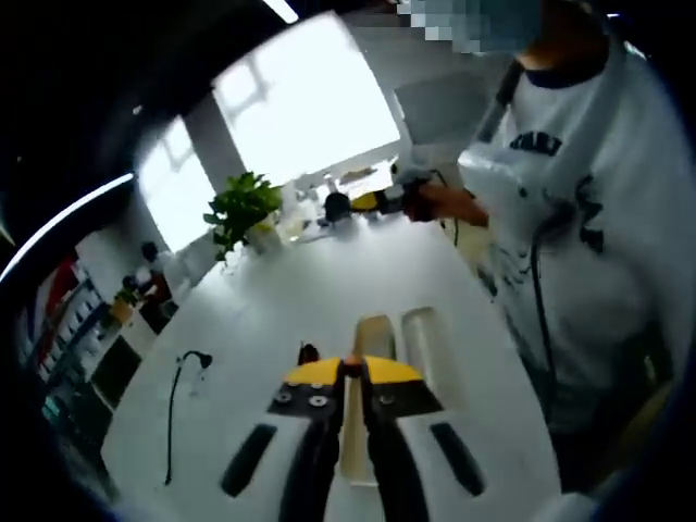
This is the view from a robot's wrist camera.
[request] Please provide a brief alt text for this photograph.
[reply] A gripper is held over a white table while a person stands on the right with a device in hand.
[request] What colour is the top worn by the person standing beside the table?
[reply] Mostly white, with dark markings
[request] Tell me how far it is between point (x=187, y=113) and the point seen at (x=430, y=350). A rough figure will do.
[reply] 353cm
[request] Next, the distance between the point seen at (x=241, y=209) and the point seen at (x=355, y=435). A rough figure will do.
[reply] 92cm
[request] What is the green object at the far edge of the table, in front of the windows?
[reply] It is a leafy plant.
